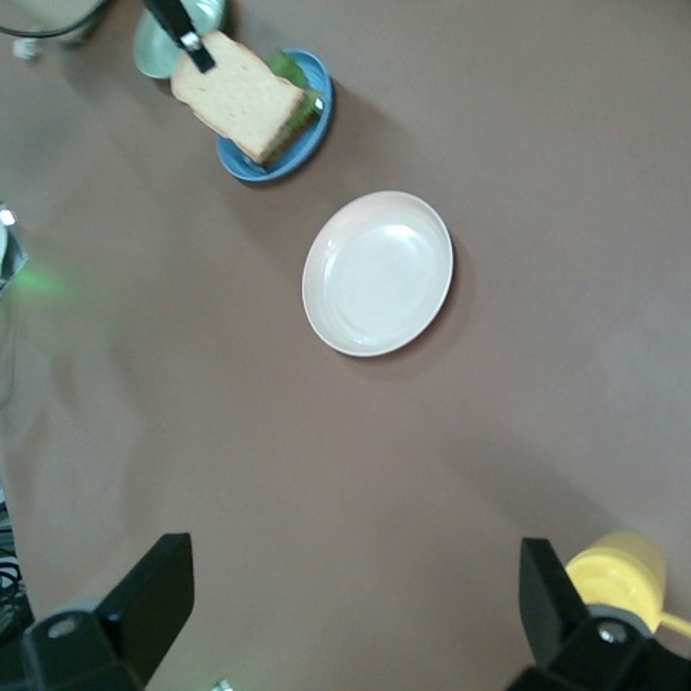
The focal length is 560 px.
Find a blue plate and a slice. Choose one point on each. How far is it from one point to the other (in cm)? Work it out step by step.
Blue plate: at (281, 166), depth ≈ 77.0 cm
Slice: at (248, 104), depth ≈ 66.3 cm
Gap in the image plane ≈ 4.3 cm
Depth gap = 77.0 - 66.3 = 10.7 cm
Distance = sqrt(gap in the image plane^2 + depth gap^2) = sqrt(4.3^2 + 10.7^2) = 11.5 cm
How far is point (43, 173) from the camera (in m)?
1.084
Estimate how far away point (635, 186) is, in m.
0.558
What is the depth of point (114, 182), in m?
0.968
